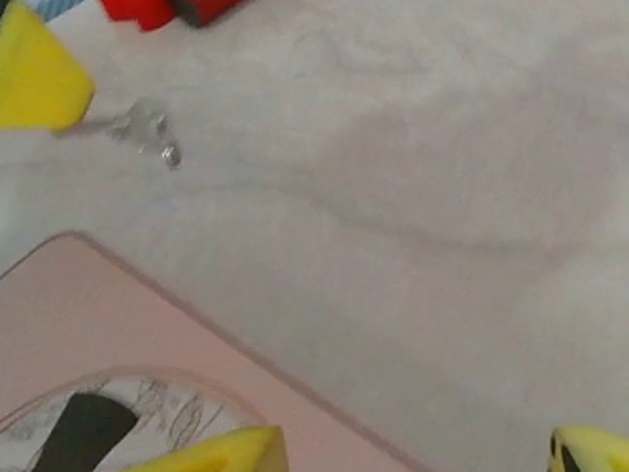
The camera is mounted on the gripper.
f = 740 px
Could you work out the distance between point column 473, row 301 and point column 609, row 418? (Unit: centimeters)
Around 7.8 cm.
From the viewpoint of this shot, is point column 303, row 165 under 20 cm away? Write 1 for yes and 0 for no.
0
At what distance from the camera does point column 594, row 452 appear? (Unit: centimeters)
Around 8.0 cm.
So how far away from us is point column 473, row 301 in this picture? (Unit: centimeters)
Around 33.0 cm.
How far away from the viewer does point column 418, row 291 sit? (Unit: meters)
Around 0.343 m.
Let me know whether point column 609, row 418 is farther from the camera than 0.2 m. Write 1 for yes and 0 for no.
1
